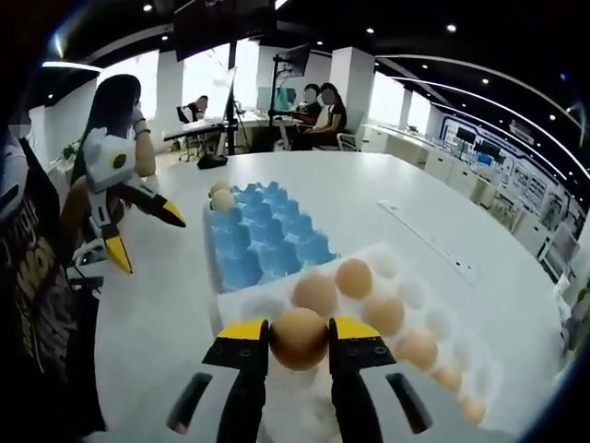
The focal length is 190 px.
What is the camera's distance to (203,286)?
0.682ft

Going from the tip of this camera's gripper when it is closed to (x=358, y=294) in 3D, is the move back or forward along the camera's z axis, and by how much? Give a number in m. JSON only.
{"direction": "forward", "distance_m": 0.055}

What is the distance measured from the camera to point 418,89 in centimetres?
433.0

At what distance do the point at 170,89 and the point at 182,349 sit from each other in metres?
4.797

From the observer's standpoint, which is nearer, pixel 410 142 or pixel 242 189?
pixel 242 189

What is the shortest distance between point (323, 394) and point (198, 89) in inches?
185.88

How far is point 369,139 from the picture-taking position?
2.987 meters

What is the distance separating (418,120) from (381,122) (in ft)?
6.125

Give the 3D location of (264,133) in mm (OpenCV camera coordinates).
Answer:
(-408, -1112, 2076)

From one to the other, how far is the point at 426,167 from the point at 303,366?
112.04 inches

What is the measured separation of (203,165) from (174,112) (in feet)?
13.634

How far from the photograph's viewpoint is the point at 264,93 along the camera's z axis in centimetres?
341.4

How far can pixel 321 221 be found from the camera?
0.350 meters

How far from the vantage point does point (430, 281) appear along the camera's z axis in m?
0.246

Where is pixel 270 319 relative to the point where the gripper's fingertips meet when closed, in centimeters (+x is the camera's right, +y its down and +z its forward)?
(-3.6, 2.6, 3.1)

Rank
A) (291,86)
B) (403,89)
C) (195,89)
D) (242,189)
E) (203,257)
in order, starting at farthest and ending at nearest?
(403,89)
(291,86)
(195,89)
(242,189)
(203,257)

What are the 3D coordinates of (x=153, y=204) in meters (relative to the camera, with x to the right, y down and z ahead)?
(-0.216, -0.035, 0.229)

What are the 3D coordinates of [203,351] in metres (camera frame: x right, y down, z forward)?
(-0.093, 0.120, 0.144)

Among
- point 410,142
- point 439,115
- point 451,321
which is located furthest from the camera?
point 439,115

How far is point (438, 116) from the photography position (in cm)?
480.1

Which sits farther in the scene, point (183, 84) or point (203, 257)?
point (183, 84)

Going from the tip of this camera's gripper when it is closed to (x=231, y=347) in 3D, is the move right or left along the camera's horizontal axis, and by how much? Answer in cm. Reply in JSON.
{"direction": "left", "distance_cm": 4.0}

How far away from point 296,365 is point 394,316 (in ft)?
0.342

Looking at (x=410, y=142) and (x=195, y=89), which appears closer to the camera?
(x=410, y=142)

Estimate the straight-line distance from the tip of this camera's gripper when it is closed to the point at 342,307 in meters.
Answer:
0.058

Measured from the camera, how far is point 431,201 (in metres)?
0.511

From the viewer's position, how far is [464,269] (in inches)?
10.61
